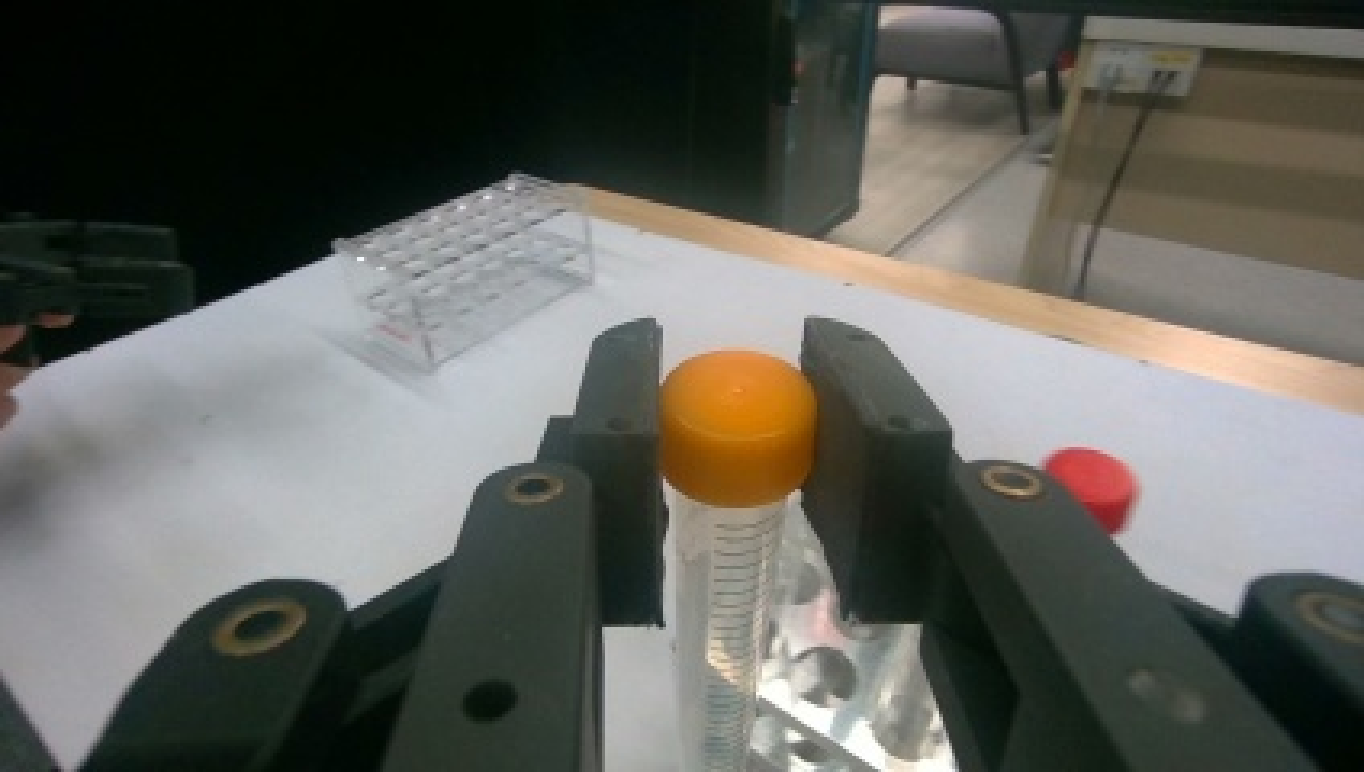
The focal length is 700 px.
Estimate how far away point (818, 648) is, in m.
0.20
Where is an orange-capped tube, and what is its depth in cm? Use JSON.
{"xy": [735, 442], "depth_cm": 8.9}
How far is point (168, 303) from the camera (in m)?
0.33
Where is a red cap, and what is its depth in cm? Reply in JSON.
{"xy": [1085, 471], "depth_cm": 16.6}
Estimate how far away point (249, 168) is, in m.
1.01
